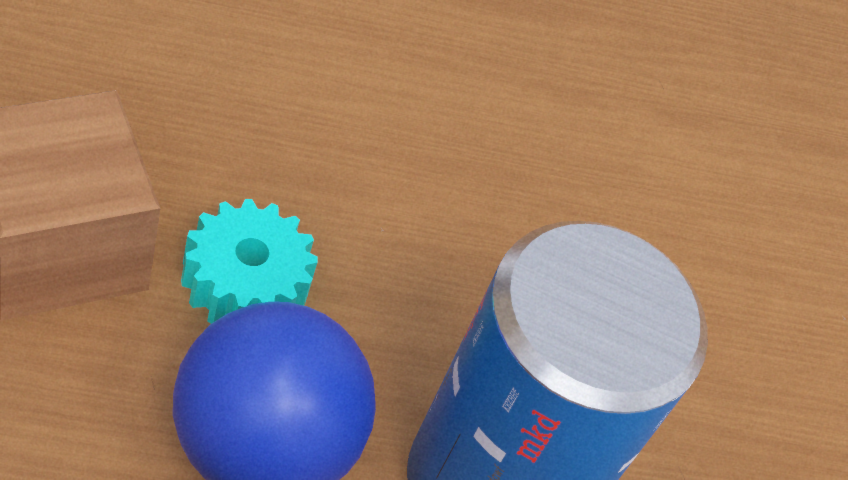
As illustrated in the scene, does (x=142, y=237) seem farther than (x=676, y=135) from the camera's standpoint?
No

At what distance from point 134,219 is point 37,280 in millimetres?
41

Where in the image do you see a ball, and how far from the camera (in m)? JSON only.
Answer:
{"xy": [274, 396], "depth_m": 0.440}

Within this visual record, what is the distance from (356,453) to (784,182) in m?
0.267

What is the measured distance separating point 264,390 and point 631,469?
0.522ft

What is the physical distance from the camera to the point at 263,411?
0.440 m

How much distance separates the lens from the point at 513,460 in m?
0.432

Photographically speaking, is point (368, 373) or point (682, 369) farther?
point (368, 373)

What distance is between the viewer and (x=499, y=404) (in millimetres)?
420

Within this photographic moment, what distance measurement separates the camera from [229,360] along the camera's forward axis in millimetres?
446

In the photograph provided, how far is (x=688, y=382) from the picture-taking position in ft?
1.347

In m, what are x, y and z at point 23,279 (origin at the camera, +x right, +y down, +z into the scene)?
(-0.137, 0.013, 0.488)

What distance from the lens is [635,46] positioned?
26.09 inches

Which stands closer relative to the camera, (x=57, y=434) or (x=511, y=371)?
(x=511, y=371)

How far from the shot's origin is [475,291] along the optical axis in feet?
1.838

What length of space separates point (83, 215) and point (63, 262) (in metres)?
0.024

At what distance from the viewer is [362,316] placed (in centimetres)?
54.1

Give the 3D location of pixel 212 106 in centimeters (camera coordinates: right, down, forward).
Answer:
(-8.6, -5.4, 58.3)
